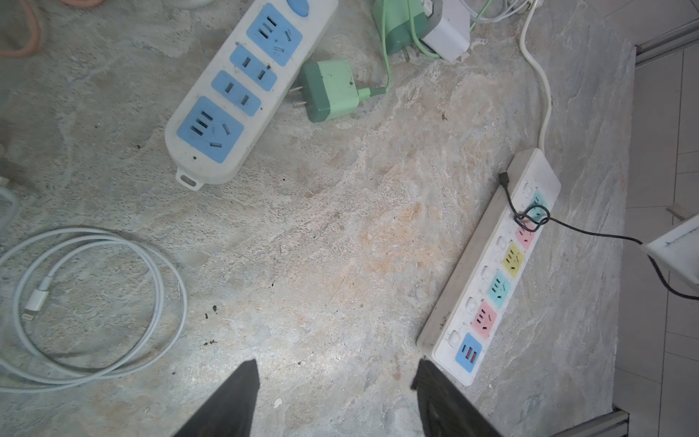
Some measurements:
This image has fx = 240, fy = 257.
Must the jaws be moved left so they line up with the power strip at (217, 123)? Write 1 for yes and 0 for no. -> 1
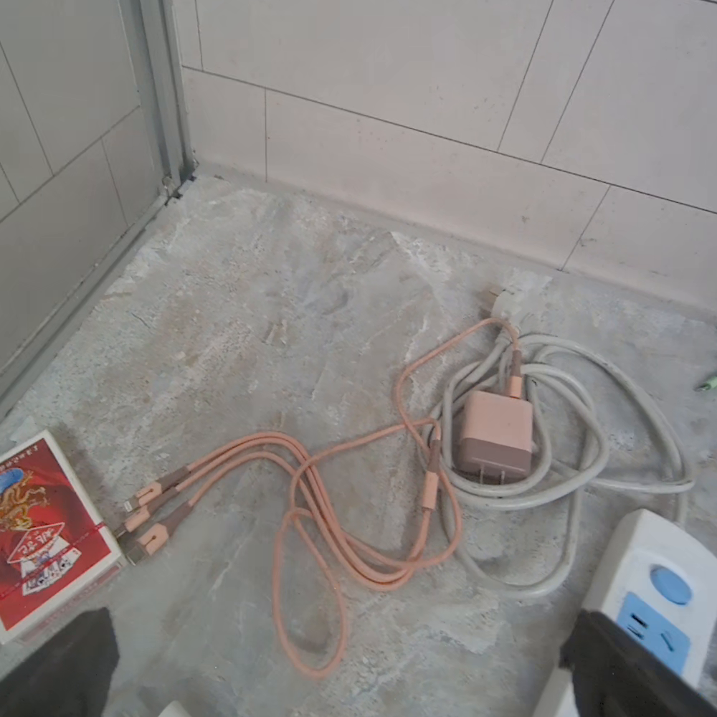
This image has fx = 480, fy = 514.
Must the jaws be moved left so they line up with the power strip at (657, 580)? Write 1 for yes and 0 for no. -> 0
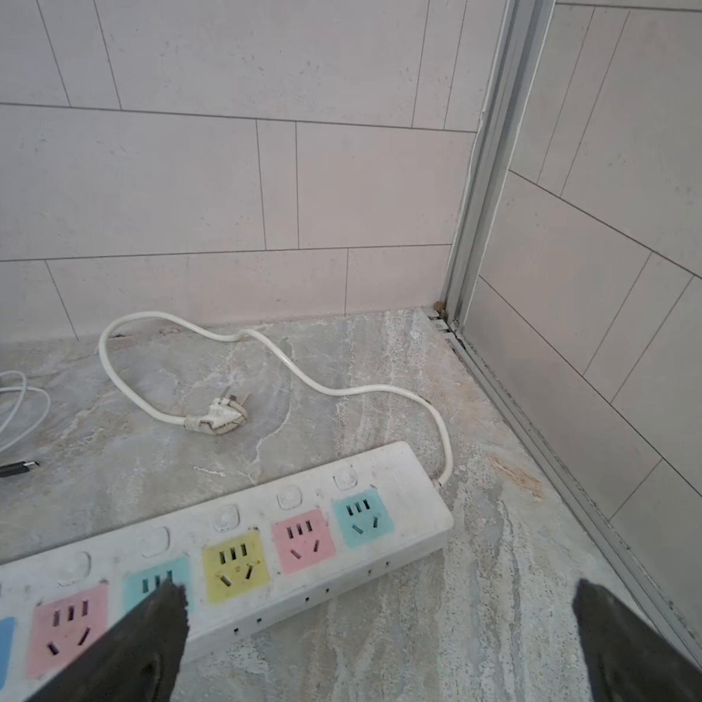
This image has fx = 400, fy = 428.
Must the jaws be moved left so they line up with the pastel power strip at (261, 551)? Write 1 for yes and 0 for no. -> 1
